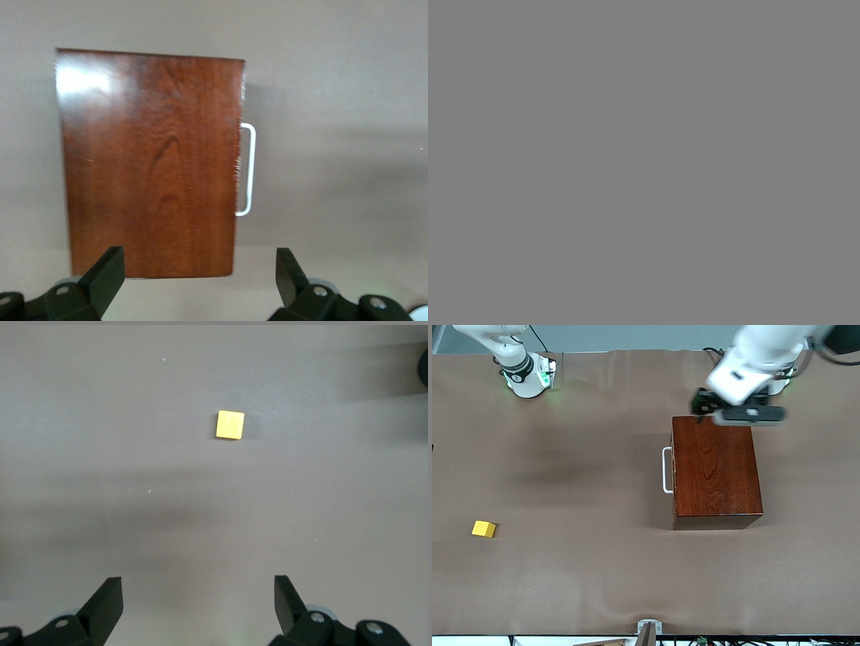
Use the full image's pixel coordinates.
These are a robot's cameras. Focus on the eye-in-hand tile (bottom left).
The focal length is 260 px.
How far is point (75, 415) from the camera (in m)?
0.540
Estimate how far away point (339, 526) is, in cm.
57.7
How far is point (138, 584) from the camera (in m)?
0.613
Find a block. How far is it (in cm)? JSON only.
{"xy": [231, 424], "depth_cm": 51.9}
